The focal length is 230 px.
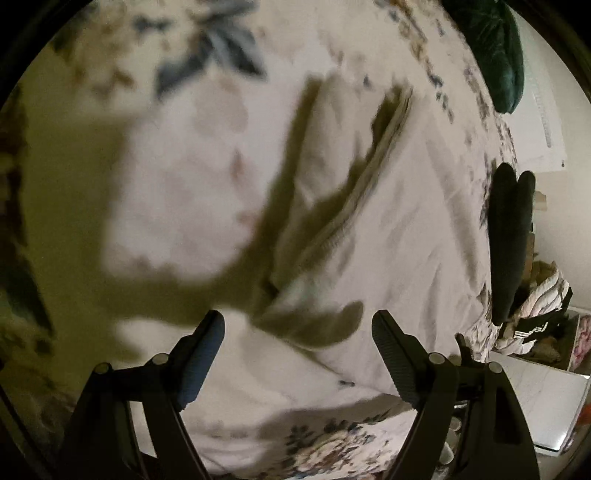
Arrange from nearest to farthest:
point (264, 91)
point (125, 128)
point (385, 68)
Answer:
1. point (125, 128)
2. point (264, 91)
3. point (385, 68)

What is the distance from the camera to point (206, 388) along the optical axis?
0.140m

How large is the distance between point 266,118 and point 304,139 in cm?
2.6

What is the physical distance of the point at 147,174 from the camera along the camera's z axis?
9.0 centimetres

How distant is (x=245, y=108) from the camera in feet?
0.350

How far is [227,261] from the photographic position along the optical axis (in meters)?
0.128

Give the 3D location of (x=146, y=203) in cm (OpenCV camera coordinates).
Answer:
(-7.6, -2.4, 9.4)

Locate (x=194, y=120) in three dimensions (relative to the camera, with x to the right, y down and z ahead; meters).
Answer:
(-0.054, -0.068, 0.095)

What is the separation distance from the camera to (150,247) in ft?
0.336

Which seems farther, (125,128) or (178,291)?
(178,291)

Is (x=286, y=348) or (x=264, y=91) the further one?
(x=286, y=348)

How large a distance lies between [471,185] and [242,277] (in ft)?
1.142

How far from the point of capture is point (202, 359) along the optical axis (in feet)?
0.268

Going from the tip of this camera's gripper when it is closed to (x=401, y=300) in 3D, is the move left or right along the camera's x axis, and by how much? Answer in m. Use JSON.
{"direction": "right", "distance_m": 0.090}

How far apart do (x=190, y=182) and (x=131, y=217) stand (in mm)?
36

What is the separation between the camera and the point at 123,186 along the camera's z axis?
84mm

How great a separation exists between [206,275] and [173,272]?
0.020m

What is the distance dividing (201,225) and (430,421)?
130mm

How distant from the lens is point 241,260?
0.433 feet

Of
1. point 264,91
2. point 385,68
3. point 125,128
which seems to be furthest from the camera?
point 385,68

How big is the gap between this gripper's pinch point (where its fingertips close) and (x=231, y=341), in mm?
54

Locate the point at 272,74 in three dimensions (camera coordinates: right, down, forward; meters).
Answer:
(-0.016, -0.111, 0.108)

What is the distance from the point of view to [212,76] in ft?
0.305

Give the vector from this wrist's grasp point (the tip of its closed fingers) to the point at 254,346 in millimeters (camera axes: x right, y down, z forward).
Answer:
(-31, 34, 20)

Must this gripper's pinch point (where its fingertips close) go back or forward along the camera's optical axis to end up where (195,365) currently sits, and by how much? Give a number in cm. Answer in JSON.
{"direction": "back", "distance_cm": 5.7}

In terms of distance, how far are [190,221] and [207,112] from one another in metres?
0.060
